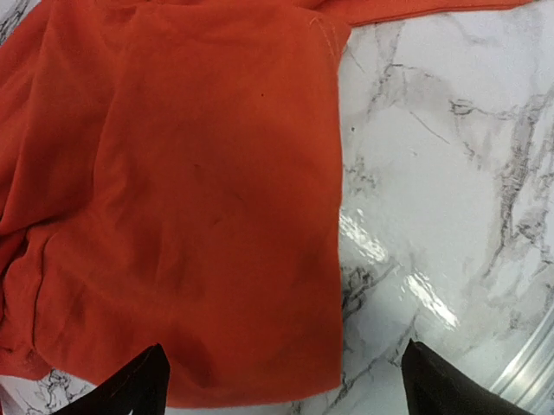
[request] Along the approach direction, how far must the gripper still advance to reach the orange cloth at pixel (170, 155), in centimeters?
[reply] 3.7
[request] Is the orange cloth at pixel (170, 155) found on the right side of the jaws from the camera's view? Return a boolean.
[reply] false
